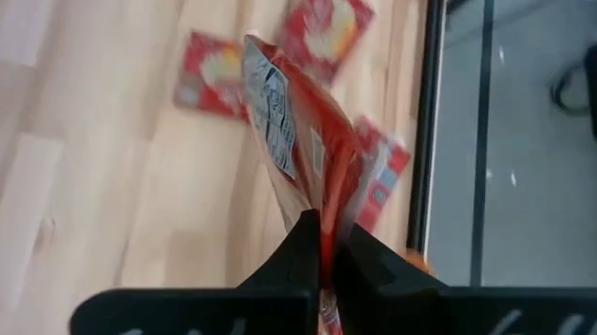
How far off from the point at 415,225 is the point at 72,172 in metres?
0.462

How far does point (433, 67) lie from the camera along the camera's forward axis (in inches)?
20.55

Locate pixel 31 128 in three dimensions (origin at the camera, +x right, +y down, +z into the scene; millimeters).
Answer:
(-299, -44, 342)

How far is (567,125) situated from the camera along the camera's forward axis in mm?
1950

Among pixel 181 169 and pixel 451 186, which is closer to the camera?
pixel 181 169

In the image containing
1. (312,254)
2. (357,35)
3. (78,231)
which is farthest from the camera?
(357,35)

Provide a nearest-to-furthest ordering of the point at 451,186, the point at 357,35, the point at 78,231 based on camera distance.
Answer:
the point at 78,231 < the point at 357,35 < the point at 451,186

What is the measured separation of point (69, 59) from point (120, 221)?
20.2 cm

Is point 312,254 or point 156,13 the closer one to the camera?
point 312,254

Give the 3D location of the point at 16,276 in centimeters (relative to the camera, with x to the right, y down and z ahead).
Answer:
(-29.7, 11.5, 32.0)

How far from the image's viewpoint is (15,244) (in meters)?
0.323

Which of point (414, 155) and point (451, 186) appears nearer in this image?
point (414, 155)

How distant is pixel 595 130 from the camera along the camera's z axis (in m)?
1.988

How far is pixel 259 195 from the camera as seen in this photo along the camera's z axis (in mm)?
413

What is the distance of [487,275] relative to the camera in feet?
5.251

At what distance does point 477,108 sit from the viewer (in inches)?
68.28

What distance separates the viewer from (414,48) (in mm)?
530

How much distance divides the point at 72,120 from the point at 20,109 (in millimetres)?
51

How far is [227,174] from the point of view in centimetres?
40.4

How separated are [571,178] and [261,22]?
90.14 inches

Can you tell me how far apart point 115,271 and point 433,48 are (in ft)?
1.880

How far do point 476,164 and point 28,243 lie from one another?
184.6 centimetres

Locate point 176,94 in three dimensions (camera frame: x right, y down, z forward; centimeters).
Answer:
(-15.5, -9.3, 39.0)
